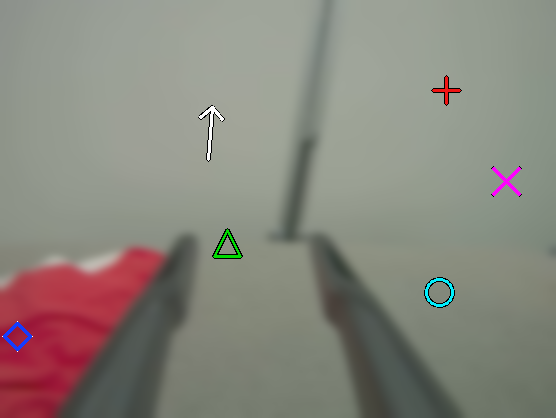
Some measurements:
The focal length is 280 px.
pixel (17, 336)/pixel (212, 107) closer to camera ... Pixel (17, 336)
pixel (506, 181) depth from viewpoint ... 35.1 inches
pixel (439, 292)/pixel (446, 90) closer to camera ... Pixel (439, 292)
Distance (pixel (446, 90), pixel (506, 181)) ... 15.0 inches
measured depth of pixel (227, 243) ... 17.5 inches
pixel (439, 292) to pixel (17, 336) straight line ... 17.4 inches
